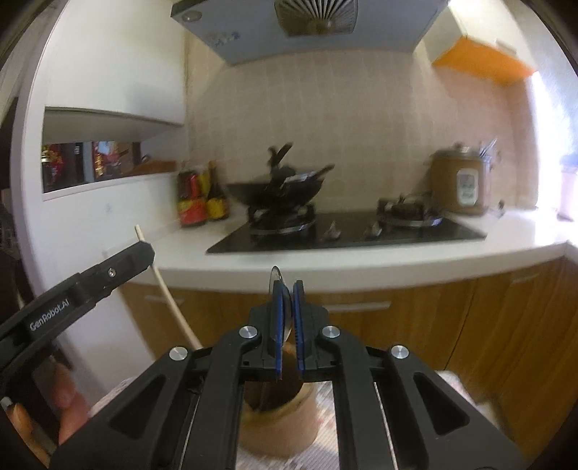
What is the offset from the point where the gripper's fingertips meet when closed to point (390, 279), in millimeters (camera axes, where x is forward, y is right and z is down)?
(251, 192, 46)

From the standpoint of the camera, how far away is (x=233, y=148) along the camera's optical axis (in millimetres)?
956

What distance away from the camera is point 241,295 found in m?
0.459

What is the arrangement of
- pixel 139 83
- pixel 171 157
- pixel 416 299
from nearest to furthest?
pixel 416 299, pixel 139 83, pixel 171 157

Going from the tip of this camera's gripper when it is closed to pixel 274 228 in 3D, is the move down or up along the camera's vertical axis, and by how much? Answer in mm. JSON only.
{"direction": "up", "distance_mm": 58}

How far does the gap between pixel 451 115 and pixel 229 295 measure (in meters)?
1.170

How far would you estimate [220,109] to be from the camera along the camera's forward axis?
0.911m

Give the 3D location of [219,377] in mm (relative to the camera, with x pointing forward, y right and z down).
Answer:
(56, -21, 44)

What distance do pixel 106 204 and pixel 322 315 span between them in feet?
2.452

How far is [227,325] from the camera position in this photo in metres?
0.502

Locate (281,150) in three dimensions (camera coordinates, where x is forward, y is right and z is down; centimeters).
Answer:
(58.2, -1.7, -23.2)

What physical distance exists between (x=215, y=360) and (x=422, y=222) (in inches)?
25.44

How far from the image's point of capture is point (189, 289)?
477 mm

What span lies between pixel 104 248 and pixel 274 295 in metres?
0.702

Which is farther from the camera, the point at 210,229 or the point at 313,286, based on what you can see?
the point at 210,229

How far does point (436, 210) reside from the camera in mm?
622

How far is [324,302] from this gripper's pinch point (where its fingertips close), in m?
0.327

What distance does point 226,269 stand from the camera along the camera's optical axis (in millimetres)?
440

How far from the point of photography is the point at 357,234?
549 millimetres

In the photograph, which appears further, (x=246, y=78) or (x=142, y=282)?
(x=246, y=78)

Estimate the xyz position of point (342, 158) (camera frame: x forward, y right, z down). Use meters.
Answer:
(0.891, 0.234, -0.326)

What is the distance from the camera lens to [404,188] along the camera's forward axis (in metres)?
0.872

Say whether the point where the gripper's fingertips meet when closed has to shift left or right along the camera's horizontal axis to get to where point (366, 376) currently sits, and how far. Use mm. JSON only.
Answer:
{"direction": "right", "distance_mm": 23}

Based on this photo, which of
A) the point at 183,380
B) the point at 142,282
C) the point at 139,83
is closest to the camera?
the point at 183,380

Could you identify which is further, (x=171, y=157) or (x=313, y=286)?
(x=171, y=157)

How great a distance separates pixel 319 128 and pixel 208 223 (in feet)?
2.071

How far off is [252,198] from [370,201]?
1.805ft
